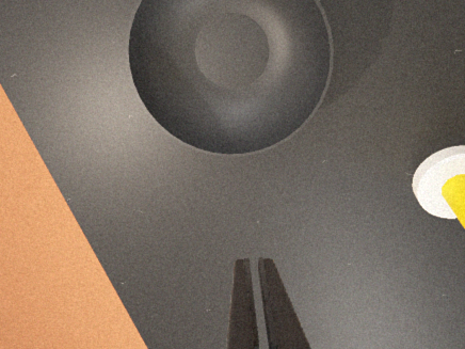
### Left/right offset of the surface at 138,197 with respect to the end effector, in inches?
4.8in left

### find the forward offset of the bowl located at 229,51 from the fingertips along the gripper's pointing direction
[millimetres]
291mm

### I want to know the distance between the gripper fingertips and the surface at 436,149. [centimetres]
37.0cm

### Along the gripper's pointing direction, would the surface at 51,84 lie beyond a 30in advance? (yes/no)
No

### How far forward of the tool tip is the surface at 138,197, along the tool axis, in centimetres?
32.2cm

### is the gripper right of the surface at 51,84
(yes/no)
Yes

